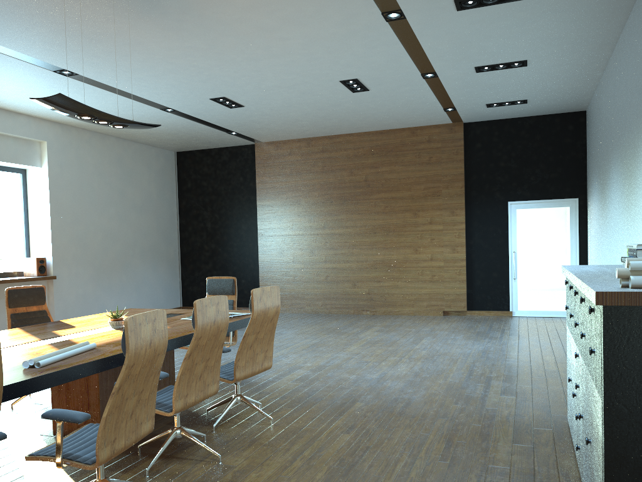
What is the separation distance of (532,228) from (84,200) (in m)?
8.33

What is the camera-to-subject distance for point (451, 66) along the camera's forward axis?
23.7ft

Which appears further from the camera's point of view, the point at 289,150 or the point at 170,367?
the point at 289,150

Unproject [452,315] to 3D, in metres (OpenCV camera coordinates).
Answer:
(2.56, 0.96, 10.82)

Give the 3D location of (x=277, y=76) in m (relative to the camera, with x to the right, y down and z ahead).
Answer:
(-0.58, -2.54, 7.44)

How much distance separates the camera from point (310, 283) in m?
11.8

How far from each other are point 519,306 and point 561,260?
113 centimetres

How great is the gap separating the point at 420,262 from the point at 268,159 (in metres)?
3.97

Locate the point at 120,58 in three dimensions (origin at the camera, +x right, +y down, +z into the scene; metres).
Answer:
(-2.36, -2.45, 6.54)

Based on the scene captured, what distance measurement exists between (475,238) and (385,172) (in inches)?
86.5

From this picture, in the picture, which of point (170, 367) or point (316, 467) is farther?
point (170, 367)

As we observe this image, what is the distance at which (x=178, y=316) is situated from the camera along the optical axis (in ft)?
17.6

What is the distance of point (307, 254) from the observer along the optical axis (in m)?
11.8

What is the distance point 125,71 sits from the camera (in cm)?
702

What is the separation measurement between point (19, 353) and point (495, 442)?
3.31 m

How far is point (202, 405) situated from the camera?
5.15 meters

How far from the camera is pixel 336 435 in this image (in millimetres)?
4214

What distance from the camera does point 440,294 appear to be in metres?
10.9

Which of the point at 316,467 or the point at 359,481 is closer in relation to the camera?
the point at 359,481

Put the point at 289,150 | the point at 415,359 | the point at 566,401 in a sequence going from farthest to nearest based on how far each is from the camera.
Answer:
the point at 289,150 → the point at 415,359 → the point at 566,401

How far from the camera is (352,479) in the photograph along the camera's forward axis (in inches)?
135

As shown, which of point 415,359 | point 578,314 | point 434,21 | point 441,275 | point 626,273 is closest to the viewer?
point 626,273

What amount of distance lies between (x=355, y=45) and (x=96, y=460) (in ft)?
17.2
